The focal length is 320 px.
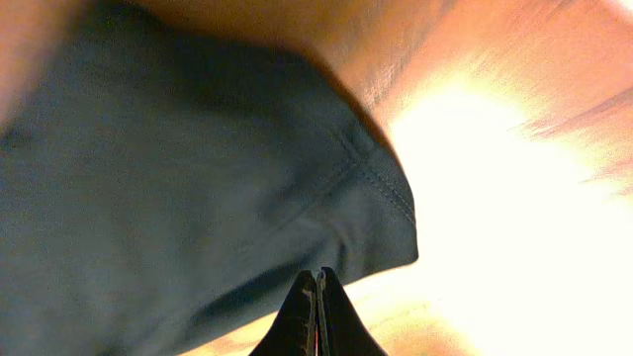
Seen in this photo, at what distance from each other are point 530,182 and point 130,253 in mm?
174

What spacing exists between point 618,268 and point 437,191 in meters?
0.081

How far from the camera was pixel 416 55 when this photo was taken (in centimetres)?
9.4

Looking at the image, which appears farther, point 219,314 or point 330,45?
point 219,314

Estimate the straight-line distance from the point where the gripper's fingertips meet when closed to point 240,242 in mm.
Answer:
57

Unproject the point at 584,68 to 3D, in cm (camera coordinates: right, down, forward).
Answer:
(7.7, -3.1, 9.0)

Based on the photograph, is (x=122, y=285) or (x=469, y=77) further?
(x=122, y=285)

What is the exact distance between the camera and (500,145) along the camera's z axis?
0.105 meters

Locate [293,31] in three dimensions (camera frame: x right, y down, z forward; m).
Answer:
(-0.006, -0.043, 0.094)

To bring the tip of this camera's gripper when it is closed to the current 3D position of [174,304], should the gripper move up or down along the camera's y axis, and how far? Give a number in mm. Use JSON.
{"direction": "down", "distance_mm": 33}

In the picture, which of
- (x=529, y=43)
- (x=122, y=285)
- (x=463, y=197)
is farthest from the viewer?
(x=122, y=285)

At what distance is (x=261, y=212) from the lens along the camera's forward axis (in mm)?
131

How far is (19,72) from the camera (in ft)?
0.366

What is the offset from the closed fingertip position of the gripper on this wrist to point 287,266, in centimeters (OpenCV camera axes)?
(-1.2, 0.6, 5.1)

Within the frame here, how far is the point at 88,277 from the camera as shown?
168 millimetres

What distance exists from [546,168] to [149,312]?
200 millimetres

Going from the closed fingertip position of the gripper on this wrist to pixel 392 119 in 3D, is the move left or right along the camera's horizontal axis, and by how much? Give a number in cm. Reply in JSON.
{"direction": "right", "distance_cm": 2.6}

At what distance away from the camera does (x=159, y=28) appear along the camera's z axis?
98 millimetres

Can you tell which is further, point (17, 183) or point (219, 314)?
point (219, 314)

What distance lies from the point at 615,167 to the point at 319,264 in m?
0.112

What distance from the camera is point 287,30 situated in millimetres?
95

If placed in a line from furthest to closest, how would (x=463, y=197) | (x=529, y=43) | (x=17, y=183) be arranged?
(x=17, y=183) → (x=463, y=197) → (x=529, y=43)

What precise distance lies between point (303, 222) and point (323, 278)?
0.047m

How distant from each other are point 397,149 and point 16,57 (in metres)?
0.134

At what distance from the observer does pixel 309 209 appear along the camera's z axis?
0.128 m

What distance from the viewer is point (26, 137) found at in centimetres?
12.6

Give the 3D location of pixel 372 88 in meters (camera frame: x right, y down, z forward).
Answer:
(0.018, -0.028, 0.100)
